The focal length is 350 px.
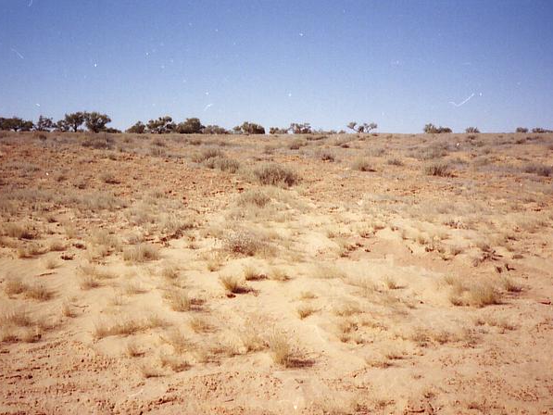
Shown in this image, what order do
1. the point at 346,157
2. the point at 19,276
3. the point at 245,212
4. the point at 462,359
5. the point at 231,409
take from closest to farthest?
the point at 231,409, the point at 462,359, the point at 19,276, the point at 245,212, the point at 346,157

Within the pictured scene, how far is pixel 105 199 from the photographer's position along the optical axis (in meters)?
9.71

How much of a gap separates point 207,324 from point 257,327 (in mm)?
632

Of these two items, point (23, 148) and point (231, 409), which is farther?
point (23, 148)

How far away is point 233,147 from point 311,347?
18.9m

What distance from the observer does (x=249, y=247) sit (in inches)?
268

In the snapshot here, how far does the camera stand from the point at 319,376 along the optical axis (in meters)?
3.52

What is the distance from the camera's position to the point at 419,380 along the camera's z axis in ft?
11.3

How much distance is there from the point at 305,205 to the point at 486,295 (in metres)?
5.67

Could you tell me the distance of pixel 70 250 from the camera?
676cm

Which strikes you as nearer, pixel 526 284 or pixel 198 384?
pixel 198 384

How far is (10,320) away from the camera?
4314 mm

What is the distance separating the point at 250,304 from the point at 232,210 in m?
4.47

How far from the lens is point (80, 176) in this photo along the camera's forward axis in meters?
11.9

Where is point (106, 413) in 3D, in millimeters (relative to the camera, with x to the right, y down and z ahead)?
(-1461, 1776, 3025)

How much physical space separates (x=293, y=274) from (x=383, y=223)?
132 inches

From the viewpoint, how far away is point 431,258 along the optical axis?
21.9 feet

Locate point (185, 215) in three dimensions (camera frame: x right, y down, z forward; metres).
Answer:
(-2.32, 0.20, 8.98)

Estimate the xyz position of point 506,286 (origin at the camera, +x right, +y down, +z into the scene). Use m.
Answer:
(3.51, 1.21, 5.41)

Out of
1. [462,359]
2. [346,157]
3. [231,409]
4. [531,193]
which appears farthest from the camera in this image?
[346,157]

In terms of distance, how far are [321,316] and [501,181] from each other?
12.0m

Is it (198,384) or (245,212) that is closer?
(198,384)

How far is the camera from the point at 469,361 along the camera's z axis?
372 cm
